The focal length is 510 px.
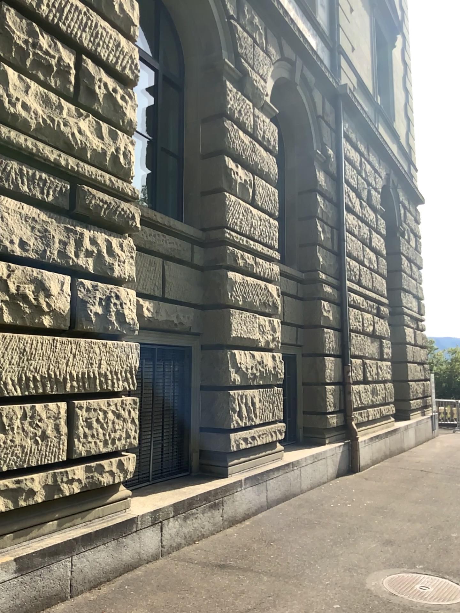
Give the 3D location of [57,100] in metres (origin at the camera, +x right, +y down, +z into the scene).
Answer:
(-1.45, -1.68, 4.28)

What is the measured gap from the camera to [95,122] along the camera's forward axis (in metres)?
4.74

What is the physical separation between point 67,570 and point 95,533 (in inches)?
12.5

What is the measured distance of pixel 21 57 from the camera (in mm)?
4012

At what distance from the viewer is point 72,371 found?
4.09 metres

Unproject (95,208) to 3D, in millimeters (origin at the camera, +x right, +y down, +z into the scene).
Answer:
(-1198, -824, 4570)

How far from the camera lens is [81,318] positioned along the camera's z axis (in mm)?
4242

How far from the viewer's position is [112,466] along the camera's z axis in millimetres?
4422

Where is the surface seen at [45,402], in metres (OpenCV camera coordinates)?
(-1.39, 0.78, 3.85)

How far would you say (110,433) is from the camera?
175 inches

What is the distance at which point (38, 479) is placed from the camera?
3754 millimetres

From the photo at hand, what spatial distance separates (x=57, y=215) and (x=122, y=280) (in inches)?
35.6

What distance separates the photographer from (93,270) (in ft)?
14.6

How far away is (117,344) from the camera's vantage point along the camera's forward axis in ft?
15.1
